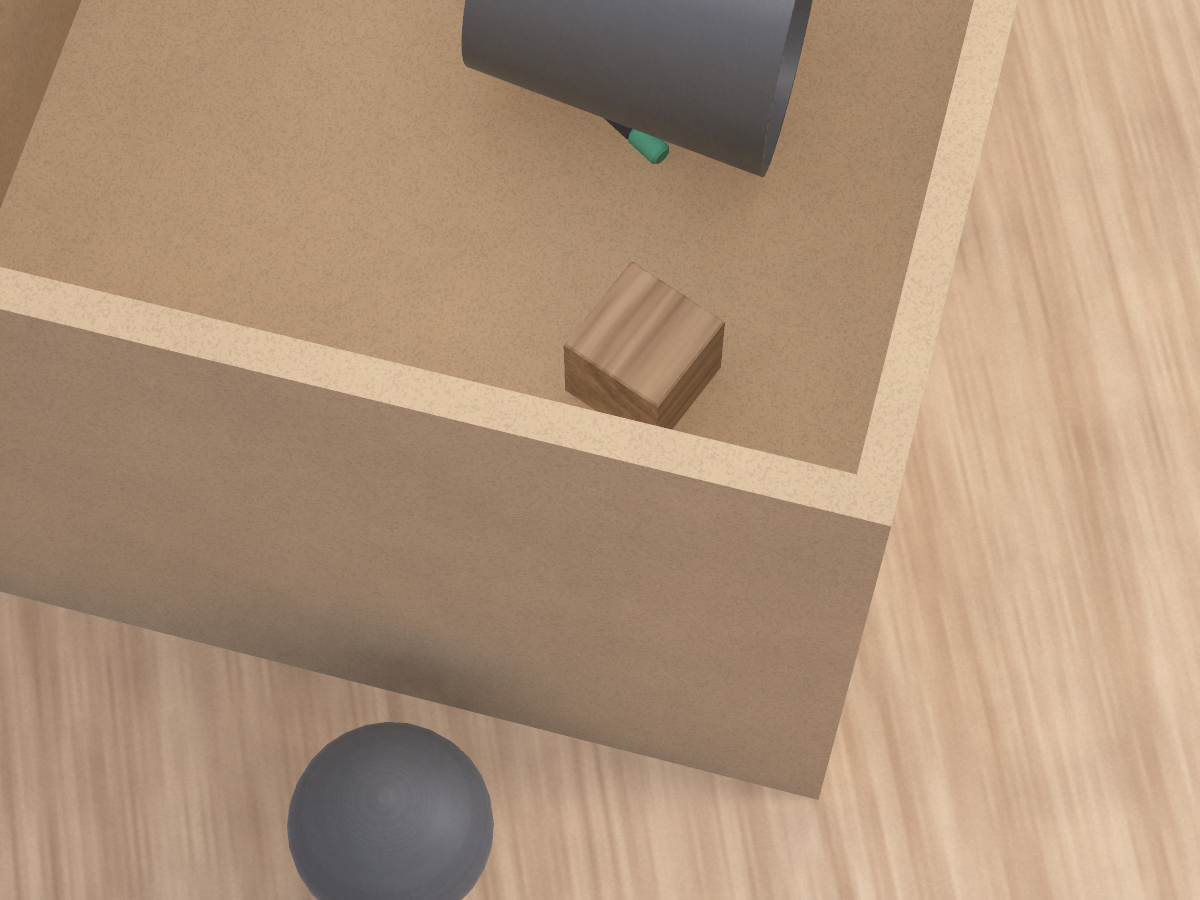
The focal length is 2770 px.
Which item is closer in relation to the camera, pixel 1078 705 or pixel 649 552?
pixel 649 552

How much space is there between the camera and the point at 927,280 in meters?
0.61

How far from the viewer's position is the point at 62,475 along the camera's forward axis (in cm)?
70.6

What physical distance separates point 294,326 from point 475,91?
9.9 centimetres

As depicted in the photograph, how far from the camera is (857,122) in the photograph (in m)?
0.88

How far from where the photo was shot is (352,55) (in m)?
0.89

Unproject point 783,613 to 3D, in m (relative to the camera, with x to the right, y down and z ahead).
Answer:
(0.044, 0.039, 0.659)

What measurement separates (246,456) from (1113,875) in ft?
0.95

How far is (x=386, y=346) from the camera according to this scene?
0.85 m

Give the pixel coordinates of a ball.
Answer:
[390, 817]

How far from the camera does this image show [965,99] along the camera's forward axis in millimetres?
632

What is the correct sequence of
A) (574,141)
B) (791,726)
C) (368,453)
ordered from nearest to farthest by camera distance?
(368,453) → (791,726) → (574,141)

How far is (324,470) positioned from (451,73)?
26.3 cm

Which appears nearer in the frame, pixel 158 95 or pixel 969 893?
pixel 969 893

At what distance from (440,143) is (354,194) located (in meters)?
0.03

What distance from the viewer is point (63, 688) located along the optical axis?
31.82 inches

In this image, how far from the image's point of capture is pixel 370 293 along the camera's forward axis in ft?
2.80

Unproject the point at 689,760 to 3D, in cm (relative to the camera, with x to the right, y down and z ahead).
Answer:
(2.6, 8.9, 79.3)
